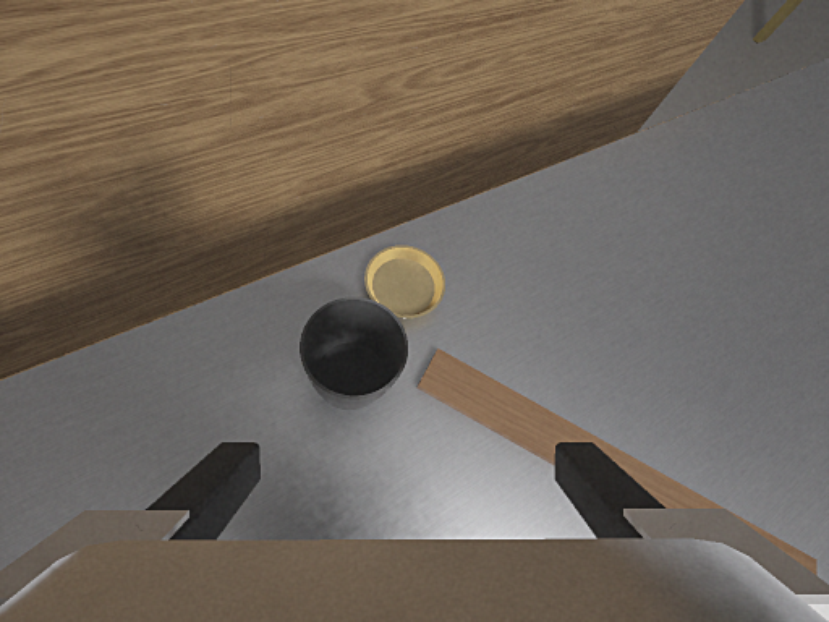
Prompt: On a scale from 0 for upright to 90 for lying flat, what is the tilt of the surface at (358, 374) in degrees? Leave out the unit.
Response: 90

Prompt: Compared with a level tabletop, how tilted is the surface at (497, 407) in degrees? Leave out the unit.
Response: 0

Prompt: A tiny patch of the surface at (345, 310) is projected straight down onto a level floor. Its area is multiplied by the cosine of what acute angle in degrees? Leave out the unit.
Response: 86

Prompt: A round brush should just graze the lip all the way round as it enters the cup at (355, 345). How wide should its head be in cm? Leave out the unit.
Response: 5

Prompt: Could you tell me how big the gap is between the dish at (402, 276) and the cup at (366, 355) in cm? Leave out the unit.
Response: 2

